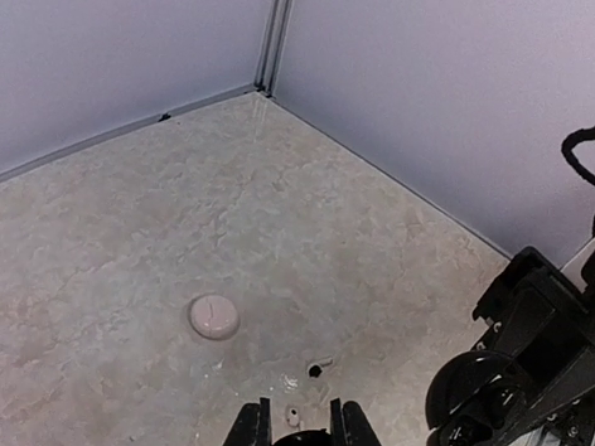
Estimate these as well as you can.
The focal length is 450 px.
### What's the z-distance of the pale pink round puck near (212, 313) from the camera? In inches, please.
17.6 in.

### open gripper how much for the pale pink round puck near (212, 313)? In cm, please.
5.1 cm.

